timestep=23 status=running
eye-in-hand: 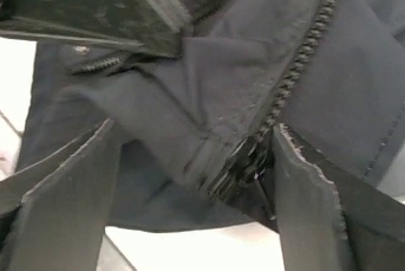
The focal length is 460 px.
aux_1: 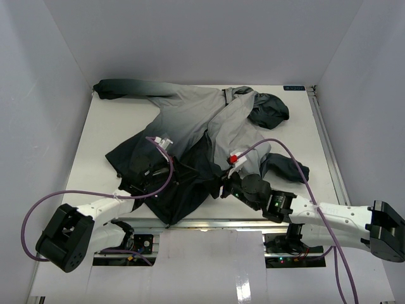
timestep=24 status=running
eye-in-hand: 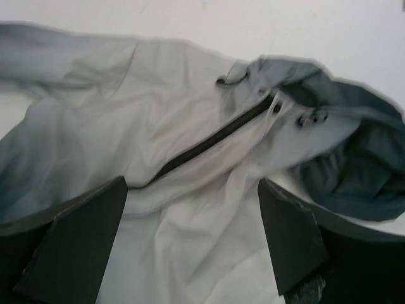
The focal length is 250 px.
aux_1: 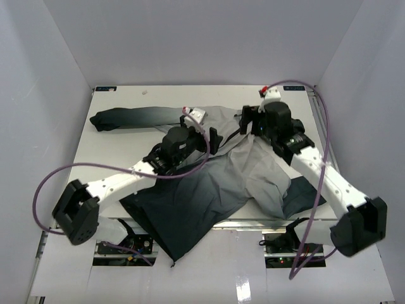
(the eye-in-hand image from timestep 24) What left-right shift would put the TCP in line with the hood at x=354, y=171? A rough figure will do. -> right by 186 millimeters
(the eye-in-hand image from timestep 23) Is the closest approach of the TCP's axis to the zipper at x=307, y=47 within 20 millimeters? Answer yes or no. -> no
